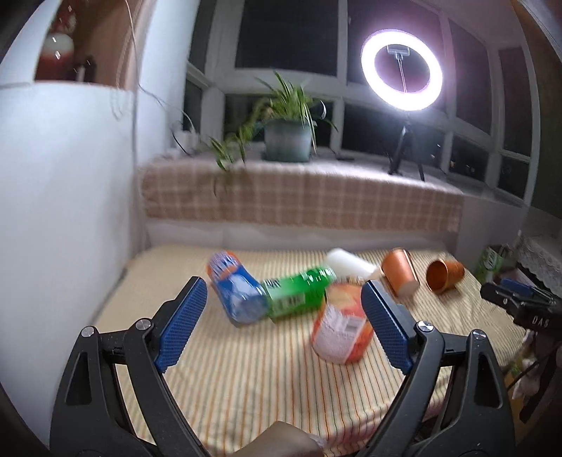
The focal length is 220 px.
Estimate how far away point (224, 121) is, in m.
1.118
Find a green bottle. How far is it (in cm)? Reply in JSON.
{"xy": [301, 292], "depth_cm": 31.1}
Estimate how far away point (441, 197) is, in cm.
50.1
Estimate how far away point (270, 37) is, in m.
0.908
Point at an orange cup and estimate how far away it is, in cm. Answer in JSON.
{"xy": [436, 280], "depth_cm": 39.3}
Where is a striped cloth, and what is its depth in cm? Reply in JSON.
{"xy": [235, 381], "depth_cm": 20.9}
